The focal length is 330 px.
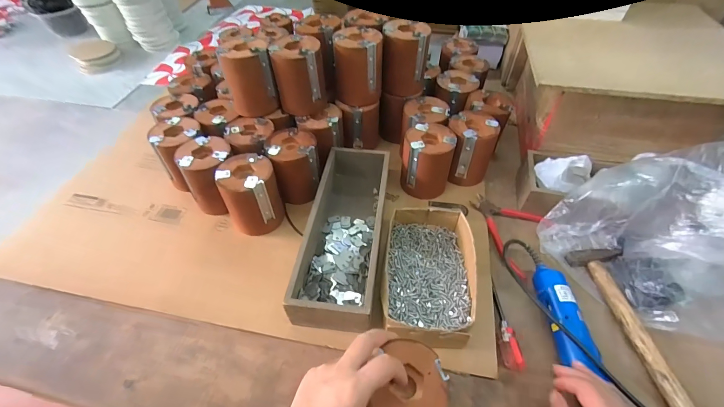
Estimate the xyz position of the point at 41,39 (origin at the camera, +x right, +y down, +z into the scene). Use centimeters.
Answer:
(-94.9, -48.7, 98.1)

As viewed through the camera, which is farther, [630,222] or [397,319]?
[630,222]

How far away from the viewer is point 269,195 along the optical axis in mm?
479

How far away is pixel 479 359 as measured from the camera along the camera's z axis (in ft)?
1.302

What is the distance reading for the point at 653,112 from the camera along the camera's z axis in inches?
18.42

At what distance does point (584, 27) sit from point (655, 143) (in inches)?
8.58

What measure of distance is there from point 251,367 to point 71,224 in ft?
1.268

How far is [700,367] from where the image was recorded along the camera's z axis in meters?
0.401

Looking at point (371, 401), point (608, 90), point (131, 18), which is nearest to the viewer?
point (371, 401)

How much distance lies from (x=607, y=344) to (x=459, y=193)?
0.282m

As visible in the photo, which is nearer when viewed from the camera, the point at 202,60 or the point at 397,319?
the point at 397,319

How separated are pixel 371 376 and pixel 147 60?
1.026m

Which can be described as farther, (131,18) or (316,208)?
(131,18)

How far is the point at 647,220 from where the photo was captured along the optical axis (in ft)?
1.416

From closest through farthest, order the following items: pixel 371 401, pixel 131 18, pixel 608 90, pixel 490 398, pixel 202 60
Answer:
pixel 371 401 < pixel 490 398 < pixel 608 90 < pixel 202 60 < pixel 131 18

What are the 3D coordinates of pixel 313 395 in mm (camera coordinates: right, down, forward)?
(-39, 155, 268)

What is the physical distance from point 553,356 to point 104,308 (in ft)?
1.894

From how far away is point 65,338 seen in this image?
421mm

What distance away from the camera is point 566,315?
1.312ft

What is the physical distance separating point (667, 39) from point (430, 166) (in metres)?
0.421

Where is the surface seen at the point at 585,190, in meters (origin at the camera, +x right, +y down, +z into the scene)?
(0.319, -0.018, 0.473)

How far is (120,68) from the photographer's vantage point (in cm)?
86.2

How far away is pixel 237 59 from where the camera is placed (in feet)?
1.591
